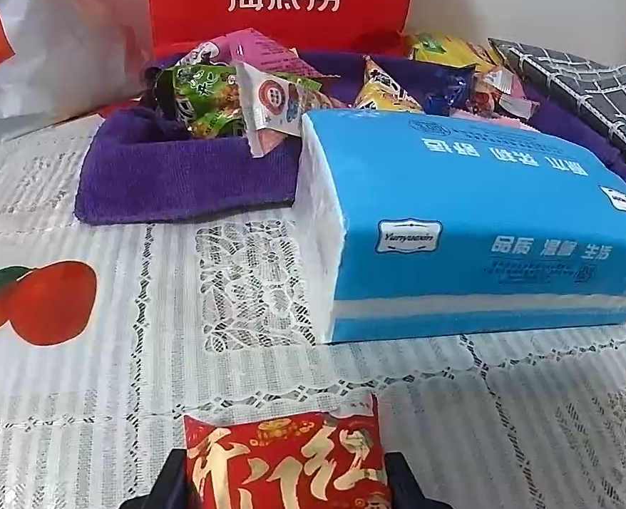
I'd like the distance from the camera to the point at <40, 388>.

~12.9 centimeters

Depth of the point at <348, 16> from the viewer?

~35.1 centimeters

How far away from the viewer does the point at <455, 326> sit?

~15.7 centimeters

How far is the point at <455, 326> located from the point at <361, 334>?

~3.7 centimeters

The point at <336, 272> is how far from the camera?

~13.1 centimeters

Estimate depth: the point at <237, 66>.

~15.2 centimeters

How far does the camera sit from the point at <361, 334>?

~15.3 centimeters

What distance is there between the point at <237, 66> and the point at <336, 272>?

~8.6 centimeters

